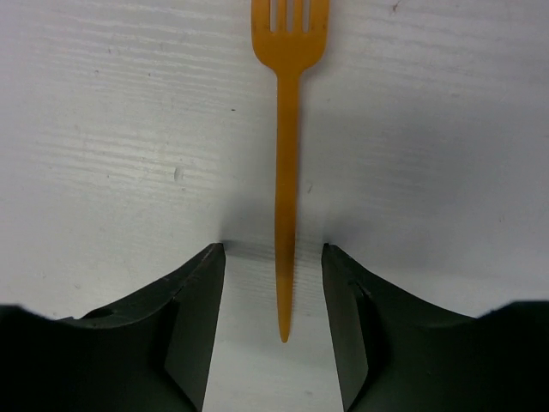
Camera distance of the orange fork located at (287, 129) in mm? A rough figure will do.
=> Approx. 122 mm
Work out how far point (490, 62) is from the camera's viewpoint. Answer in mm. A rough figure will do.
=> Approx. 112 mm
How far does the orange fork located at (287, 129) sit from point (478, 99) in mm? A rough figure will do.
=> Approx. 67 mm
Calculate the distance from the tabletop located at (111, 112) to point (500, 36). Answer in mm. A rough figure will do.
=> Approx. 137 mm
